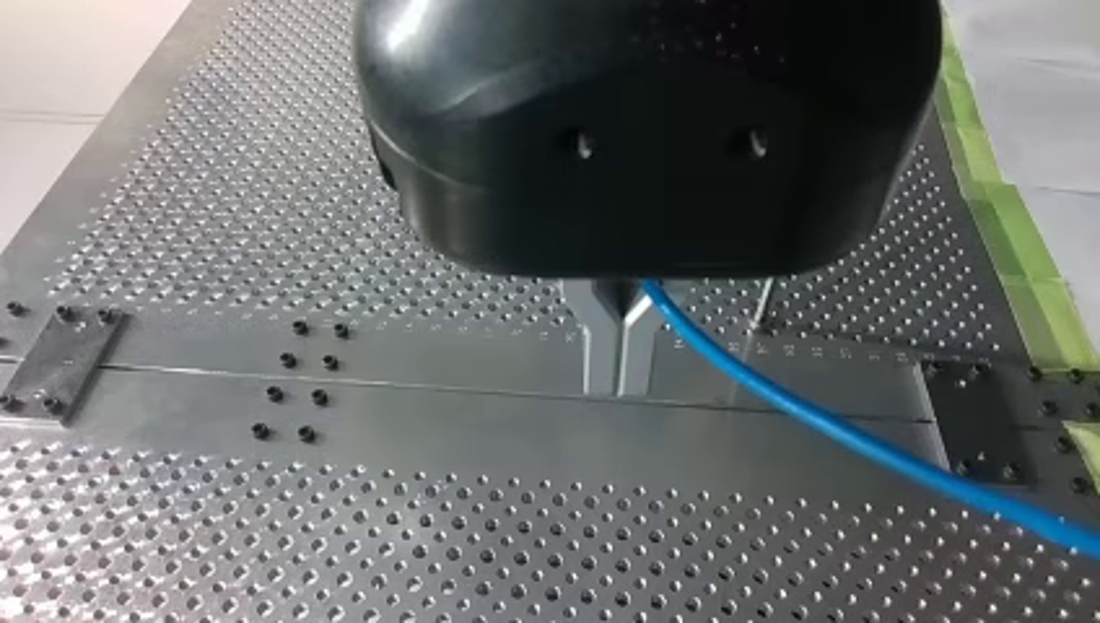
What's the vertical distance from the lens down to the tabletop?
The camera is at 0.439 m.
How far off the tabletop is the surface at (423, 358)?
Its height is 0.000 m.
